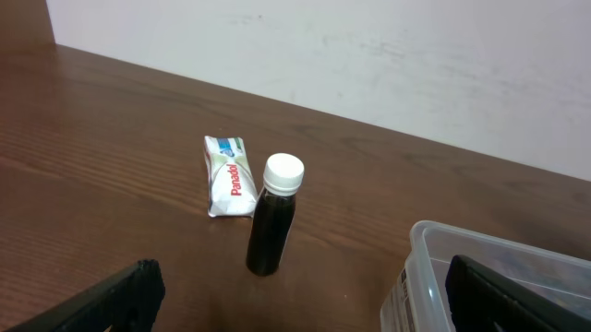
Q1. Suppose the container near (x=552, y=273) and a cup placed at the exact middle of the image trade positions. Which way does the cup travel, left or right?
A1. Right

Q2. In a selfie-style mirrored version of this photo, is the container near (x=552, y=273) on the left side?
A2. Yes

